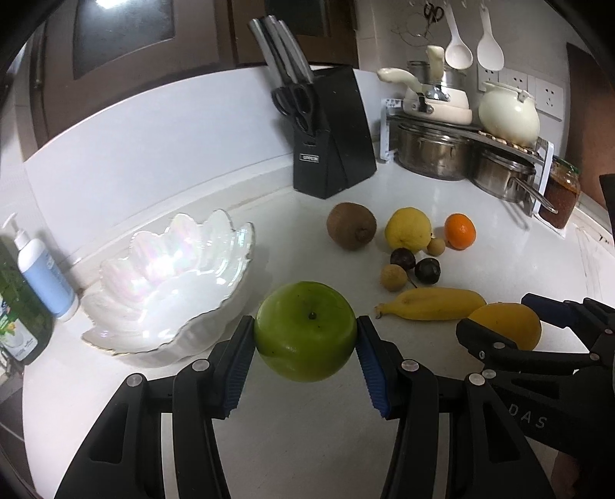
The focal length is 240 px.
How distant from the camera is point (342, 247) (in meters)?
0.29

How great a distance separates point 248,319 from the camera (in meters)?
0.11

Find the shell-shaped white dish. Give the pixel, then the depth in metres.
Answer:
(169, 292), 0.242 metres

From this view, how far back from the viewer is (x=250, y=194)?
41.2 cm

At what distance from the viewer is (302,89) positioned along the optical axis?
0.884 ft

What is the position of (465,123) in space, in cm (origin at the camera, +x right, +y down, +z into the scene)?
(35.6, -30.4, 36.7)

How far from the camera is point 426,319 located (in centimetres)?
18.5

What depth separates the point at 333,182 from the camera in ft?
1.26

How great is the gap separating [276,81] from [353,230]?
0.911 feet

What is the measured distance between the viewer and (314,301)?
10.7 centimetres

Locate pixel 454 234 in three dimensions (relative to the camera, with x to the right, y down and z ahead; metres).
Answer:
(0.186, -0.033, 0.250)

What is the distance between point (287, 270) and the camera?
0.870 ft

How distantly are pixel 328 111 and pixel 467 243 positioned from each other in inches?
10.61

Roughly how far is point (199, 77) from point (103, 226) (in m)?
0.28

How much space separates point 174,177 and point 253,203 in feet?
0.49

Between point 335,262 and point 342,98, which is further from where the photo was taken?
point 342,98

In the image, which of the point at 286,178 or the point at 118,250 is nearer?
the point at 118,250

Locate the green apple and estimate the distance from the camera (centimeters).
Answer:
[305, 330], 9.6 centimeters

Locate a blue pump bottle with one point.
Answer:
(42, 276)

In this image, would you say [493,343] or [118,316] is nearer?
[493,343]
